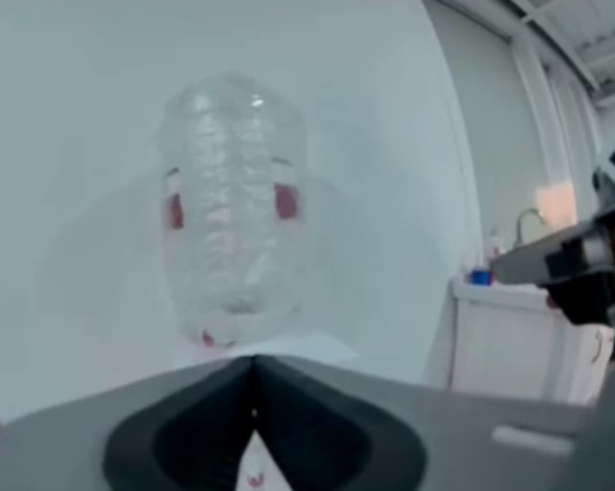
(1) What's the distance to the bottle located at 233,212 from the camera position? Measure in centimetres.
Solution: 37.8 cm
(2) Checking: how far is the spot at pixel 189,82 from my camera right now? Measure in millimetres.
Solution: 605 mm
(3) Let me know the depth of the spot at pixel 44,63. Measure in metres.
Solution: 0.409 m
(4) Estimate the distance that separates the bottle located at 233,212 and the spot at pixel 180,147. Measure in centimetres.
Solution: 14.6 cm
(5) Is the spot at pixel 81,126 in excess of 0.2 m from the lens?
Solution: yes
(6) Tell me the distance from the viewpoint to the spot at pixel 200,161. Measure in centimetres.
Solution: 37.2 cm
